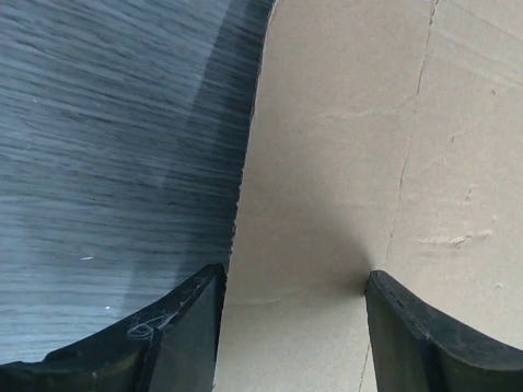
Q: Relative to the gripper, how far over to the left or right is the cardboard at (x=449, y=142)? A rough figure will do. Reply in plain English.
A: Measured sideways from the fingers, the position of the cardboard at (x=449, y=142) is 6 cm right.
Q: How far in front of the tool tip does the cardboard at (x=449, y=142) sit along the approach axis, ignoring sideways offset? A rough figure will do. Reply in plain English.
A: Moving straight along its axis, the tool tip reaches the level of the cardboard at (x=449, y=142) after 5 cm.
